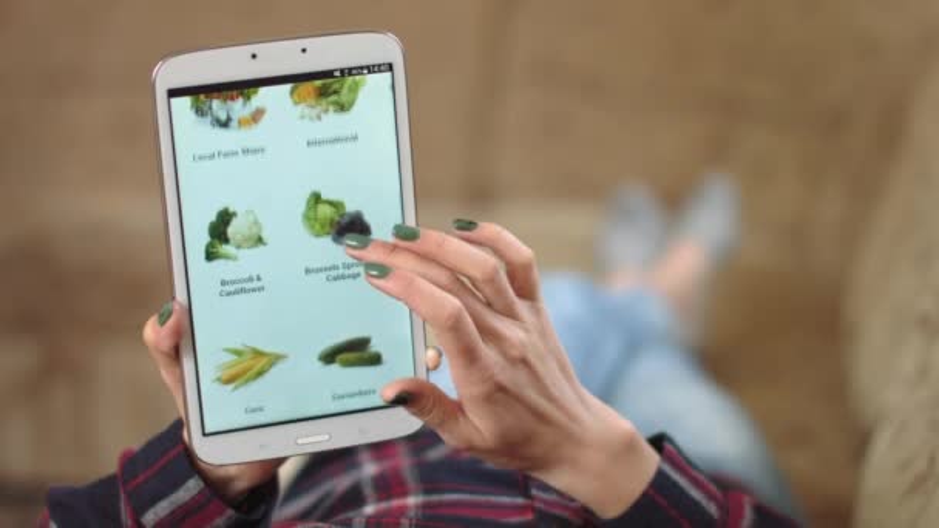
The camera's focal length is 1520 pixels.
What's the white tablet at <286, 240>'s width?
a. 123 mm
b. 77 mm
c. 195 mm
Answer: a
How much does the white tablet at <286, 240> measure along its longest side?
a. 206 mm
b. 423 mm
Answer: a
